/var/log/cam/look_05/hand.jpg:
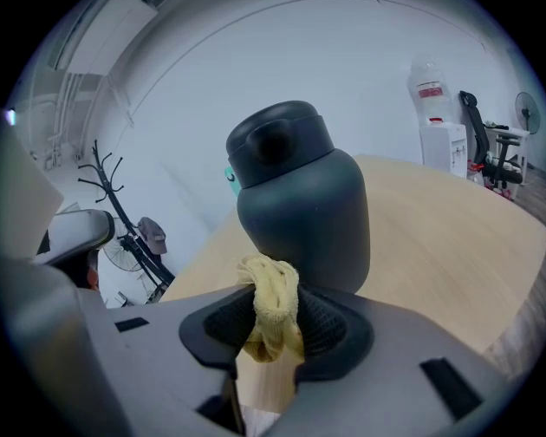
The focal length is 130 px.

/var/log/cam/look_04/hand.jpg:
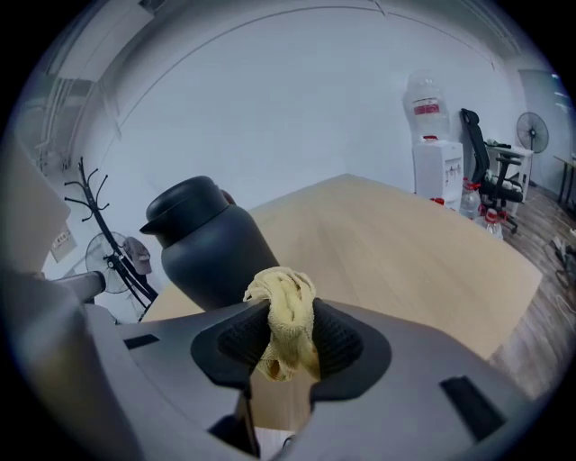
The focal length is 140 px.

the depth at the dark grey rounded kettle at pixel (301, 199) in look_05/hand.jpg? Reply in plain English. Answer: Approximately 3.2 inches.
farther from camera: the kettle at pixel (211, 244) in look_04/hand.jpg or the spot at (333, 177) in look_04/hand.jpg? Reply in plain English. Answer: That would be the spot at (333, 177) in look_04/hand.jpg.
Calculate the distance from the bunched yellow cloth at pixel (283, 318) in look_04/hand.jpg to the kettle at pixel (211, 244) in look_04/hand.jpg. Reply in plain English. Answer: I'd say 3.5 inches.
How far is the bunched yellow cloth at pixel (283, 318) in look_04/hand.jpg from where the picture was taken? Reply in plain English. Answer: I'd say 3.7 inches.
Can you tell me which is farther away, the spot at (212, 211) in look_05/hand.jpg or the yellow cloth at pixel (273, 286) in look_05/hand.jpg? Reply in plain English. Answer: The spot at (212, 211) in look_05/hand.jpg, by depth.
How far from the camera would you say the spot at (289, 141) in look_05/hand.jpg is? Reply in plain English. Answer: The spot at (289, 141) in look_05/hand.jpg sits about 3.0 inches away.
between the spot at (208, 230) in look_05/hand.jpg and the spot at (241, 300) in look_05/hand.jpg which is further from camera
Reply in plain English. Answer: I'd go with the spot at (208, 230) in look_05/hand.jpg.
